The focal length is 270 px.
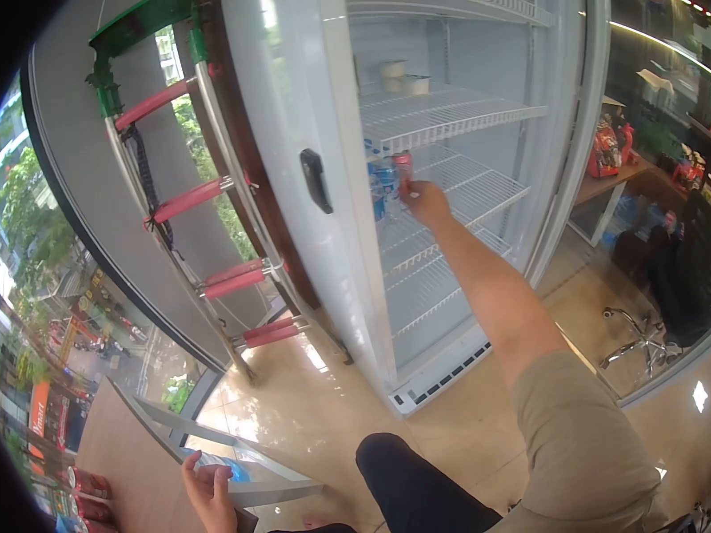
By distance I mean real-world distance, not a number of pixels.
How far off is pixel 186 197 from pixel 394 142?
1.993ft

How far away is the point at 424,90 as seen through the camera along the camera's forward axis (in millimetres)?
548

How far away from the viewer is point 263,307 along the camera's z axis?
4.244ft

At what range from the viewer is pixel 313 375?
120.7cm

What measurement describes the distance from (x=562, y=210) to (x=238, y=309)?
139.8 cm

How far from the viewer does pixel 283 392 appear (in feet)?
3.902

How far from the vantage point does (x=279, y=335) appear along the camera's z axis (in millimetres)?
1021

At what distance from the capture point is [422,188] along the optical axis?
52.9cm

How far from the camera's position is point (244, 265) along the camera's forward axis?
2.800 feet

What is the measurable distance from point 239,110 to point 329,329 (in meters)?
0.953

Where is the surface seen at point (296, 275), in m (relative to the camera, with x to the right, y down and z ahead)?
(-0.254, 0.038, 1.157)

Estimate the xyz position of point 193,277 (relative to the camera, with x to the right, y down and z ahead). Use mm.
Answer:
(-559, 37, 818)

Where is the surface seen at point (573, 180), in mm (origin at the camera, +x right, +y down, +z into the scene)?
(521, -215, 481)

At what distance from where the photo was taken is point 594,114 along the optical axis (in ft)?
1.124

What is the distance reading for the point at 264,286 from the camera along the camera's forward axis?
5.343 ft

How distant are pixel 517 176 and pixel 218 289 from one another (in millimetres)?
960

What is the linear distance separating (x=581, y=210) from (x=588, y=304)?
1.948 feet

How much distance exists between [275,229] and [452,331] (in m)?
0.732
